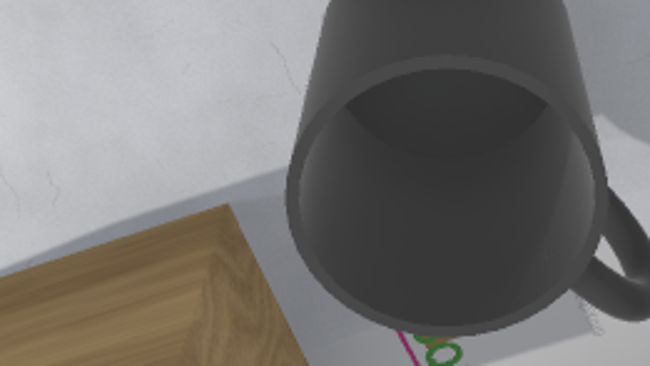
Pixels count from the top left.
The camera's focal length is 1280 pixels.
Q: In three-dimensional space, how far apart are the bin at pixel [98, 357] and point [576, 364] in mm? Digits only.
A: 150
Q: what depth is the bin at pixel [98, 357] at
I need it in mm. Digits only.
A: 330
Q: How much distance separates the camera from point [646, 145] in mm? Digits only.
A: 358
Q: Tell me the distance from the viewpoint to point [11, 339]. I need it in mm. Digits only.
A: 358
Q: I'd like the distance from the camera to point [576, 364]. I need it in mm. Digits only.
A: 396
